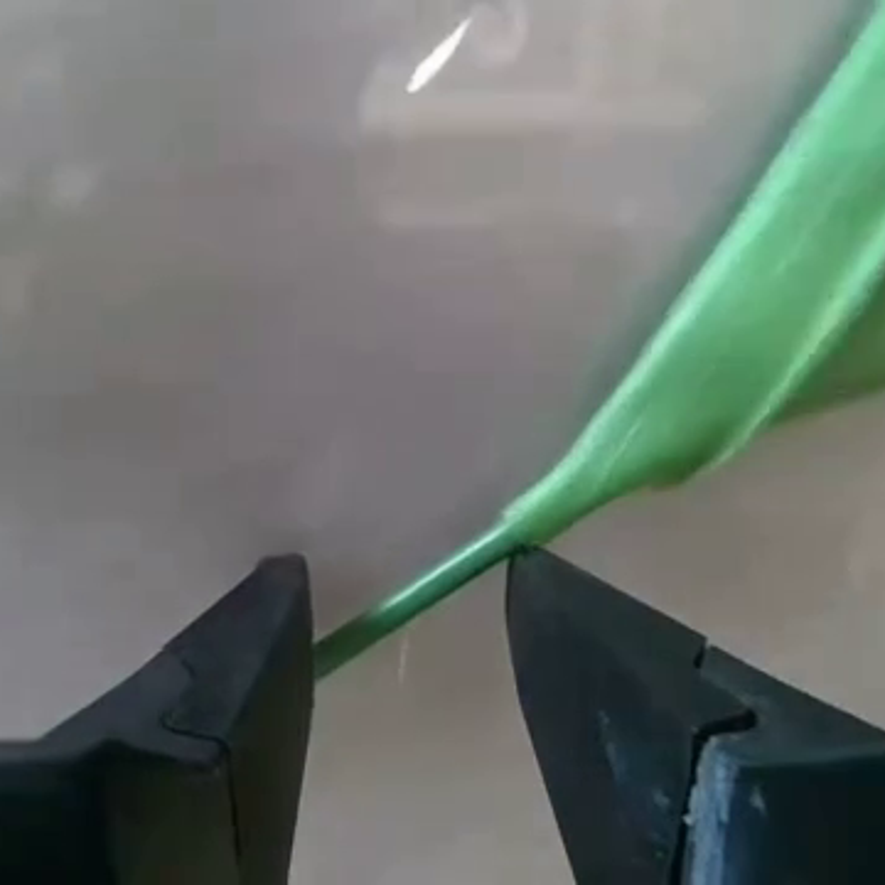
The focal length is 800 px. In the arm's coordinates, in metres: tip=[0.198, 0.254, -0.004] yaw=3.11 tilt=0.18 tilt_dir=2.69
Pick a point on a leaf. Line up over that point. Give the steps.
Leaf: pixel (755, 345)
Going straight down, the gripper lands at: (425, 569)
Offset right in the picture ≈ 0.036 m
Offset up in the picture ≈ 0.034 m
Picture right, in the arm's axes = (cos(yaw), sin(yaw)) = (cos(3.11), sin(3.11)) = (-1.000, 0.032)
Picture up, in the arm's axes = (-sin(yaw), cos(yaw)) = (-0.032, -1.000)
Move = offset right * picture right + offset up * picture up = 0.036 * (-1.000, 0.032) + 0.034 * (-0.032, -1.000) = (-0.037, -0.033) m
Goal = tip + move = (0.198, 0.254) + (-0.037, -0.033) = (0.161, 0.221) m
Length of the move = sqrt((-0.037)^2 + (-0.033)^2) = 0.050 m
Lined up already (within 0.02 m)? 0.050 >= 0.02, so no
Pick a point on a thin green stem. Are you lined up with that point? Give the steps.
Thin green stem: pixel (411, 593)
Going straight down, the gripper lands at: (425, 569)
Offset right in the picture ≈ -0.001 m
Offset up in the picture ≈ -0.004 m
Picture right, in the arm's axes = (cos(yaw), sin(yaw)) = (cos(3.11), sin(3.11)) = (-1.000, 0.032)
Picture up, in the arm's axes = (-sin(yaw), cos(yaw)) = (-0.032, -1.000)
Move = offset right * picture right + offset up * picture up = -0.001 * (-1.000, 0.032) + (-0.004) * (-0.032, -1.000) = (0.001, 0.004) m
Goal = tip + move = (0.198, 0.254) + (0.001, 0.004) = (0.199, 0.258) m
Length of the move = sqrt(0.001^2 + 0.004^2) = 0.004 m
Lined up (within 0.02 m)? 0.004 < 0.02, so yes
